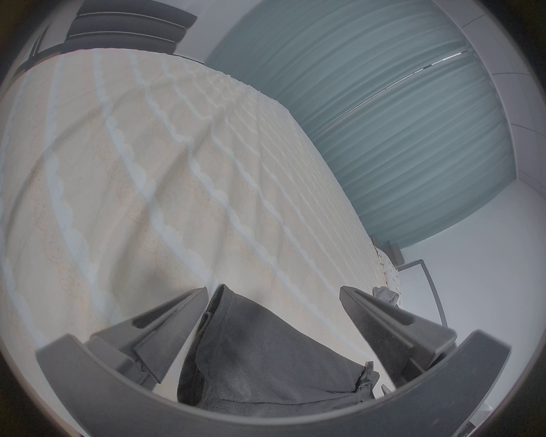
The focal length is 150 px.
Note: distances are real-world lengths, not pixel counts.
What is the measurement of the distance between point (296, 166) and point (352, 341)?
518 millimetres

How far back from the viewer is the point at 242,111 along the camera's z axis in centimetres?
34.9

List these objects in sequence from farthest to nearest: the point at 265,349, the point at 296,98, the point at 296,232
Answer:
the point at 296,98
the point at 296,232
the point at 265,349

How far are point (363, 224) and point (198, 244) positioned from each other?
1840 millimetres

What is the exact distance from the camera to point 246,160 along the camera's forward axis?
25.2cm

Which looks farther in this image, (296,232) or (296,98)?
(296,98)

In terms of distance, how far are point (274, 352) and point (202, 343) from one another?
3.30 inches

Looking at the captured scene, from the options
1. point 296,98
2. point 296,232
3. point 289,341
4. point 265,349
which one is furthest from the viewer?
point 296,98

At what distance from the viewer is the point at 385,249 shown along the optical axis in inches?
61.60

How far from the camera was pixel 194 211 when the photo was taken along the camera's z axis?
0.467 feet

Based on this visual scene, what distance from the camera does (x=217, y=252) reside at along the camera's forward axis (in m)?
0.143

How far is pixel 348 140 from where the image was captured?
3.977 feet

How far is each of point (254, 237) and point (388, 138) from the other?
5.236ft

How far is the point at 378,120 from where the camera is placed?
1003mm

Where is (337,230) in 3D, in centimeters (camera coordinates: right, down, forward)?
(23.3, 4.5, 49.6)

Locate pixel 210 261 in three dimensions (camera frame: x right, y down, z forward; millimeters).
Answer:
(-60, 41, 133)

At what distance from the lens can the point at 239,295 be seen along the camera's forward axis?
13.4cm

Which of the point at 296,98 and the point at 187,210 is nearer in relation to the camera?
the point at 187,210

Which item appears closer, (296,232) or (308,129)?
(296,232)

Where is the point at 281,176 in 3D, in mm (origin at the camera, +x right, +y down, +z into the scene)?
(22, -97, 334)

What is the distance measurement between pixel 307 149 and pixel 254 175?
631 millimetres

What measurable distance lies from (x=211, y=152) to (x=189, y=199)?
0.091 metres

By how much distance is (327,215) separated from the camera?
18.73 inches
